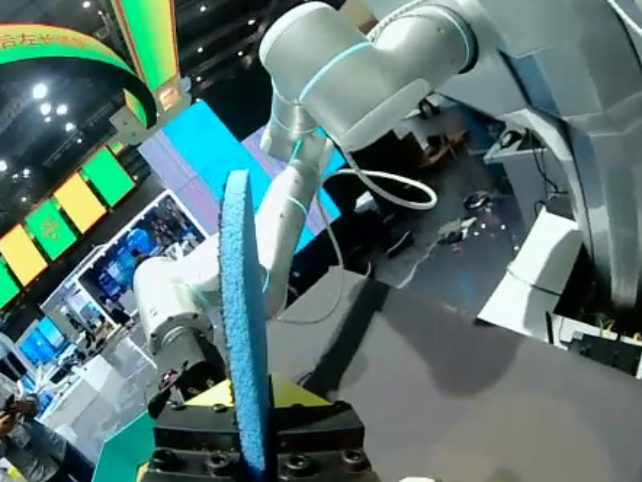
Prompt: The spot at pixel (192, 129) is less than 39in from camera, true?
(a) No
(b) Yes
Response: a

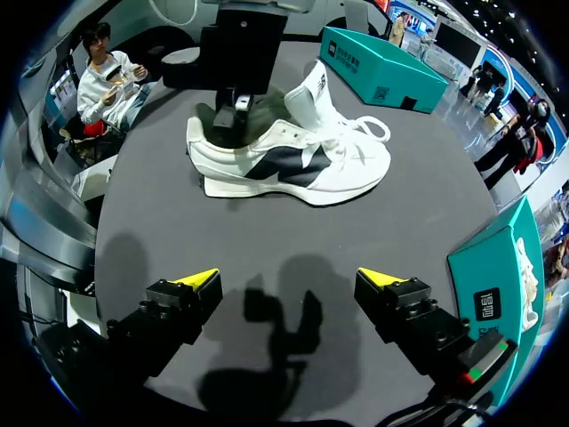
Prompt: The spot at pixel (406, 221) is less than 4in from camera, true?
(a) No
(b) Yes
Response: a

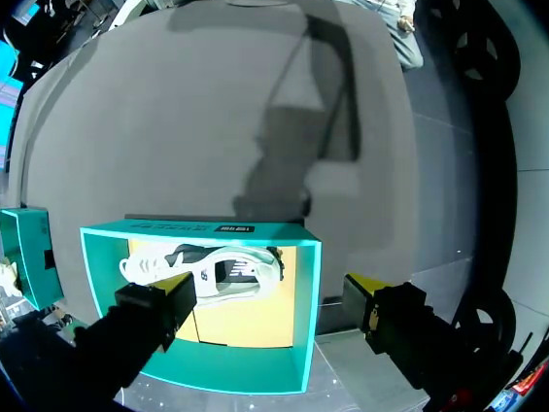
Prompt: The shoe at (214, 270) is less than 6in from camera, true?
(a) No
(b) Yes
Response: a

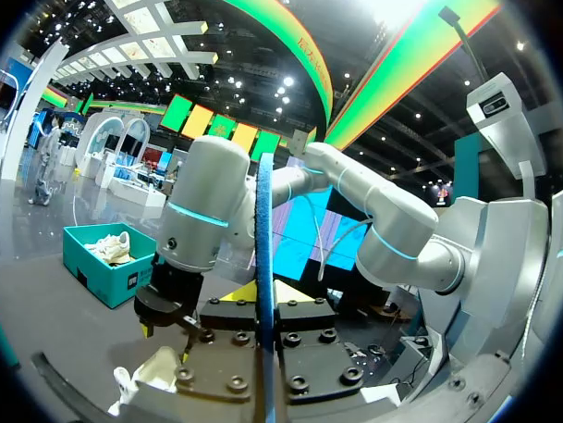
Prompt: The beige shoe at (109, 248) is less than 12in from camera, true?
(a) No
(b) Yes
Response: a

